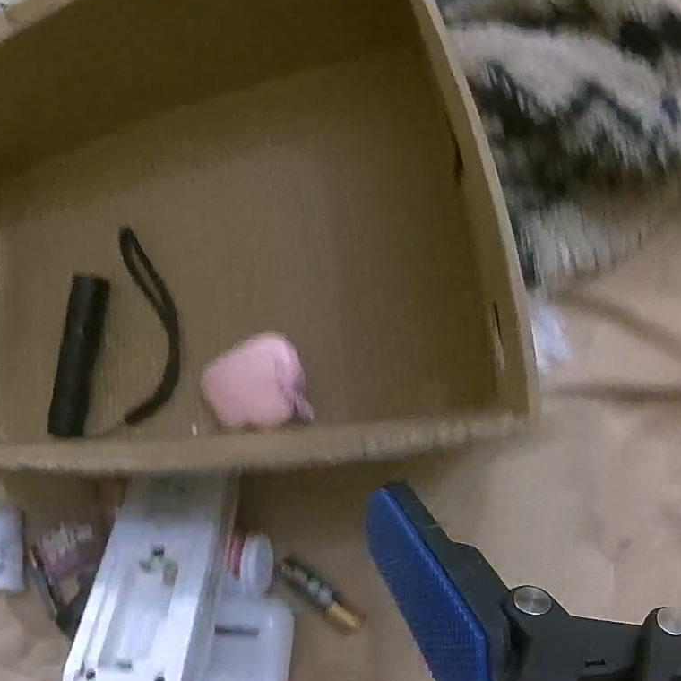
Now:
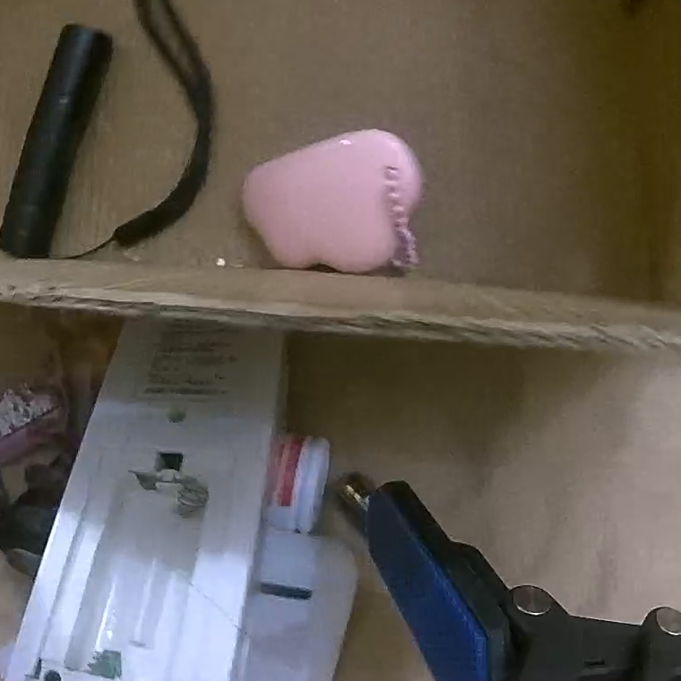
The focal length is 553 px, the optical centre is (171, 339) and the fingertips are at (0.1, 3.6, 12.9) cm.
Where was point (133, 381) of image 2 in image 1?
[137, 509]
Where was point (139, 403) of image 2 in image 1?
[140, 521]
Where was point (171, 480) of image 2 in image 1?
[158, 562]
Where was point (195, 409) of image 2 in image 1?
[173, 520]
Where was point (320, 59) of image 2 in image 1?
[242, 282]
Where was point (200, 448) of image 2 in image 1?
[174, 542]
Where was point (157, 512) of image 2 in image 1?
[153, 584]
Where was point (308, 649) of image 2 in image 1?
[264, 671]
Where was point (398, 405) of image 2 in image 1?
[313, 509]
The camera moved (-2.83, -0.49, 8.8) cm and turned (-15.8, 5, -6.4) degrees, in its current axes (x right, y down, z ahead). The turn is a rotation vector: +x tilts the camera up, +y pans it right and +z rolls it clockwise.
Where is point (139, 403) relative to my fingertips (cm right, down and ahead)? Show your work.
Same point in image 1: (140, 521)
Lens distortion: small
Corrected for the turn = (140, 521) rotated by (15.8, -5, 6.4) degrees = (83, 357)
Shift in x = 83 − 139 = -56 px
Pixels from centre = 83 − 171 = -88 px
Depth = (focal length × move right − pixels from centre × move ahead) / shift = (553 × (-2.83) − (-88) × 8.8) / (-56) = (-1564.99 − (-774.4)) / (-56) = -790.59 / (-56) = 14.1 cm
Right of the camera = (x − centre x) × depth / focal length = (139 − 171) × 14.1 / 553 = -0.8 cm
Down from the camera = (y − centre y) × depth / focal length = (403 − 339) × 14.1 / 553 = 1.6 cm
From the fingertips = (right, down, depth) − fingertips = (-0.8, 1.6, 14.1) − (0.1, 3.6, 12.9) = (-0.9, -2.0, 1.2) cm
Is that point where the fingertips would close? no
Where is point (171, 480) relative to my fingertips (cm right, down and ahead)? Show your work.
Same point in image 1: (158, 562)
Lens distortion: too large to triangulate
Depth ≈ 11.8 cm
Right of the camera = (x − centre x) × depth / focal length = (171 − 171) × 11.8 / 553 = 0.0 cm
Down from the camera = (y − centre y) × depth / focal length = (480 − 339) × 11.8 / 553 = 3.0 cm
From the fingertips = (right, down, depth) − fingertips = (0.0, 3.0, 11.8) − (0.1, 3.6, 12.9) = (-0.1, -0.6, -1.1) cm
Is that point where the fingertips would close? yes
